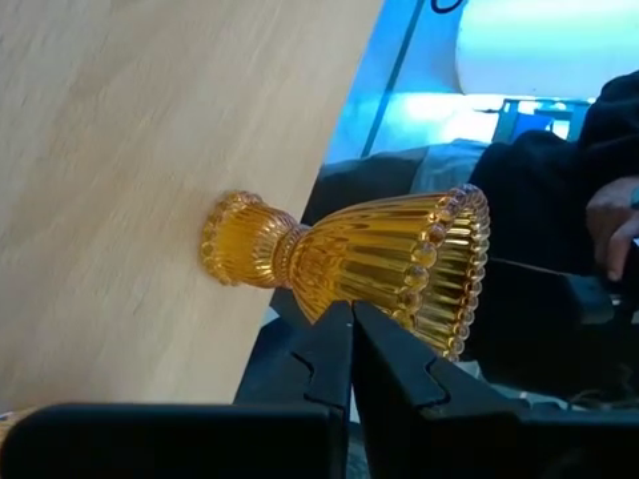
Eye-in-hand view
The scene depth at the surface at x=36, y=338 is 5 inches.
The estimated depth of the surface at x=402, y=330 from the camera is 3 inches.
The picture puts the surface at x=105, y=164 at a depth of 5 inches.
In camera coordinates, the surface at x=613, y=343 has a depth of 21 inches.
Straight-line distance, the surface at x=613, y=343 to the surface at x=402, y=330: 23 inches.
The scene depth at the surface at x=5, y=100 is 4 inches.
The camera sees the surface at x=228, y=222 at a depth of 7 inches.
